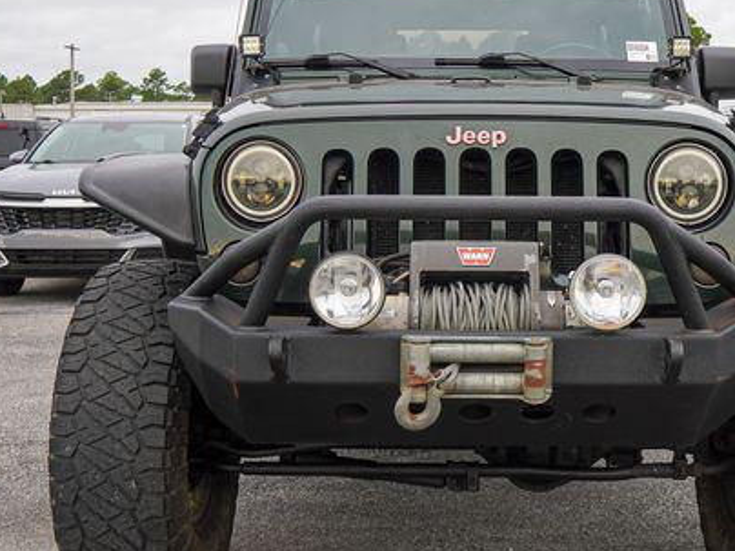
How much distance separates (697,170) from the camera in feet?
9.74

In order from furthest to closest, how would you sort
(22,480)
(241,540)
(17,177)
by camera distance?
(17,177) → (22,480) → (241,540)

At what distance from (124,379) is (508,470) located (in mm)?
969

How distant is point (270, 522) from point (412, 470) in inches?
41.4

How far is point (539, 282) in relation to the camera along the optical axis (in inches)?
109

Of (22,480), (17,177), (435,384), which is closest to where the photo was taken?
(435,384)

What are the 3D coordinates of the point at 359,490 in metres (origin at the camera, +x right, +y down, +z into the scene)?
(-0.03, 0.76, 4.50)

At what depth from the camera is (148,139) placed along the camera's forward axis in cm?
1121

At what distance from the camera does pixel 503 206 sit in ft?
8.63

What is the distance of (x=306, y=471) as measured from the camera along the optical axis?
3237mm

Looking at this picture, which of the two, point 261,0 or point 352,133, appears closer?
point 352,133

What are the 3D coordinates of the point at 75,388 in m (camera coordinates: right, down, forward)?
(-0.69, 0.27, 3.03)

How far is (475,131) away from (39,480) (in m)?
2.44

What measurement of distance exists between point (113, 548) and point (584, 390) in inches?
46.9

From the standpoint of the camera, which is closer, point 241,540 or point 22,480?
point 241,540

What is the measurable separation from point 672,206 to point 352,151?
0.78 meters

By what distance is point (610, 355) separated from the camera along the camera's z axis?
2640 millimetres

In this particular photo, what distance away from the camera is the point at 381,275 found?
106 inches

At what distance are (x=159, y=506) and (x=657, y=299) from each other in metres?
1.26

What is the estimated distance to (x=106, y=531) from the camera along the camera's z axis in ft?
9.86

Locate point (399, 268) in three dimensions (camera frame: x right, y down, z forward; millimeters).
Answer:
(74, -17, 2915)

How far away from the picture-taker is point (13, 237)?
9.79 m
